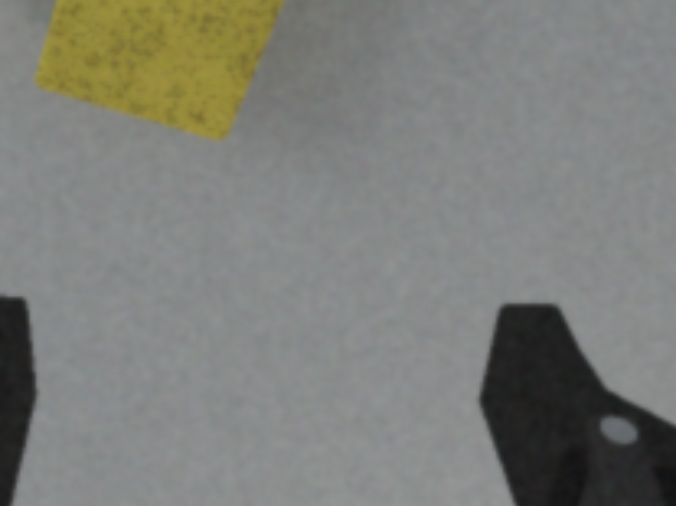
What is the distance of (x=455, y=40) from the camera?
28.0 centimetres

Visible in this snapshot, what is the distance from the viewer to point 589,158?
31.3 centimetres

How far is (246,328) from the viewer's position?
34.0 centimetres

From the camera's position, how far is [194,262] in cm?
31.8

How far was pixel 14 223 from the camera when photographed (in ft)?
0.980

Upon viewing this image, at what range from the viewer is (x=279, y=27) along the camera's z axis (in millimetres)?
269

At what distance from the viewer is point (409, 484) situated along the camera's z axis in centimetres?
40.2

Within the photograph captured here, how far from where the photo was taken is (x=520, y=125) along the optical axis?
11.87 inches

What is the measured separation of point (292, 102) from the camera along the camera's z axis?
285 mm
